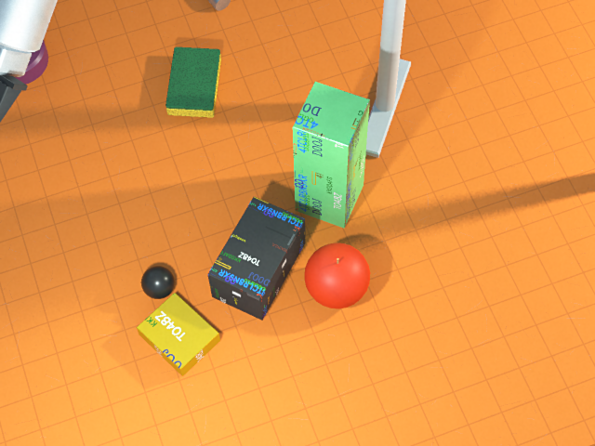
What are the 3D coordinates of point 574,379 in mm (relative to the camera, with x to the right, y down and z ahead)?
(340, 193, 1429)

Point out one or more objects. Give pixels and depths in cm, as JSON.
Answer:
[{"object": "ball", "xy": [158, 282], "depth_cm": 145.3}]

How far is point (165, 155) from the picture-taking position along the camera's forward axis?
1585 mm

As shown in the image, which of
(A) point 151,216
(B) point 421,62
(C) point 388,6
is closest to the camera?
(C) point 388,6

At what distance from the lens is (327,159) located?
1.389m

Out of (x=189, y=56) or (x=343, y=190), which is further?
(x=189, y=56)

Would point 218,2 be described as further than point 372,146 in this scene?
Yes

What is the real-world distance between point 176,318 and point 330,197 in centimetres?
24.6

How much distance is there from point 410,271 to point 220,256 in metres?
0.250

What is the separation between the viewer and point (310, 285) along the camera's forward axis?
1437 mm

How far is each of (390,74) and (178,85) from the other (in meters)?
0.300

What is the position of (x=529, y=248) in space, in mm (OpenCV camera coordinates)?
(302, 33, 1512)

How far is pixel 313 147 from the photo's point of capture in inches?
54.23

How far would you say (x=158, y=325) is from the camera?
4.726ft

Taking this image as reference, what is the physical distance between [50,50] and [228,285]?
48.7cm

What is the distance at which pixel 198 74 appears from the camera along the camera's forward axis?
1616 millimetres

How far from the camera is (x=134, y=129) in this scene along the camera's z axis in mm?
1604

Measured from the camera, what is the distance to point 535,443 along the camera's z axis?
4.570ft
